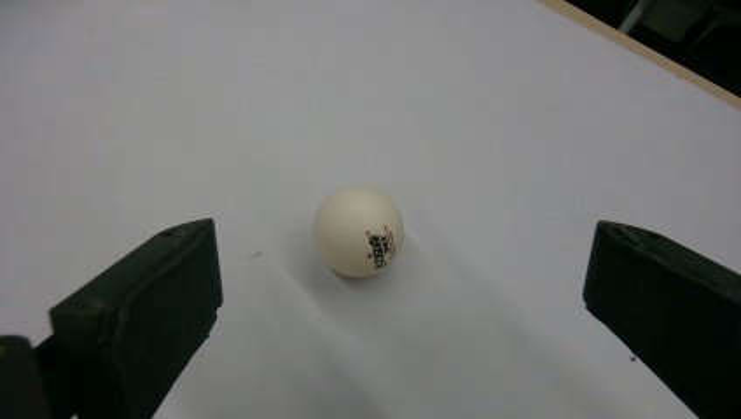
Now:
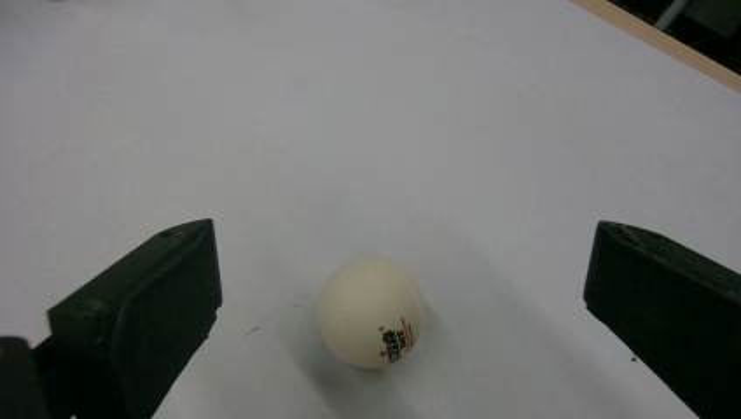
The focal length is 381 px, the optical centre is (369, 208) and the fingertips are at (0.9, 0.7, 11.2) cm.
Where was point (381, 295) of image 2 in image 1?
[367, 211]
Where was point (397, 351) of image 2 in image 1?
[381, 255]
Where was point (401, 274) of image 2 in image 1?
[385, 200]
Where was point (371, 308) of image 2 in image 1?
[358, 221]
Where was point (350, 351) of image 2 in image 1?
[340, 259]
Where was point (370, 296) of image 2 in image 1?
[358, 212]
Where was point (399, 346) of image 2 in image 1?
[383, 250]
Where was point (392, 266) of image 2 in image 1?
[375, 192]
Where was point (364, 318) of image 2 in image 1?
[352, 229]
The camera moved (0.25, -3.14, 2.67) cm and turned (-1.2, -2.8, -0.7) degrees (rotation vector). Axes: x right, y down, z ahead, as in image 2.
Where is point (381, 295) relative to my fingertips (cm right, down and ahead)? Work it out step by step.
Match in image 1: (367, 211)
Lens distortion: small
With the camera's turn undone = (367, 211) rotated by (1.2, 2.8, 0.7) degrees = (386, 203)
Parallax in y = 203 − 295 = -92 px
Pixels from centre = 203 − 208 = -5 px
Depth = (focal length × move down − pixels from centre × move ahead) ÷ parallax = (381 × (-3.14) − (-5) × 2.67) ÷ (-92) = (-1196.34 − (-13.35)) ÷ (-92) = -1182.99 ÷ (-92) = 12.9 cm
Right of the camera = (x − centre x) × depth ÷ focal length = (381 − 369) × 12.9 ÷ 381 = 0.4 cm
Down from the camera = (y − centre y) × depth ÷ focal length = (295 − 208) × 12.9 ÷ 381 = 2.9 cm
From the fingertips = (right, down, depth) − fingertips = (0.4, 2.9, 12.9) − (0.9, 0.7, 11.2) = (-0.5, 2.2, 1.7) cm
Between the fingers? no
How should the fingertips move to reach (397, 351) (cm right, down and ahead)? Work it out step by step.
Match in image 1: (381, 255)
Lens distortion: small
With the camera's turn undone = (381, 255) rotated by (1.2, 2.8, 0.7) degrees = (399, 247)
Parallax in y = 247 − 351 = -104 px
Pixels from centre = 247 − 208 = 39 px
Depth = (focal length × move down − pixels from centre × move ahead) ÷ parallax = (381 × (-3.14) − 39 × 2.67) ÷ (-104) = (-1196.34 − 104.13) ÷ (-104) = -1300.47 ÷ (-104) = 12.5 cm
Right of the camera = (x − centre x) × depth ÷ focal length = (397 − 369) × 12.5 ÷ 381 = 0.9 cm
Down from the camera = (y − centre y) × depth ÷ focal length = (351 − 208) × 12.5 ÷ 381 = 4.7 cm
From the fingertips = (right, down, depth) − fingertips = (0.9, 4.7, 12.5) − (0.9, 0.7, 11.2) = (0.0, 4.0, 1.3) cm
Between the fingers? no
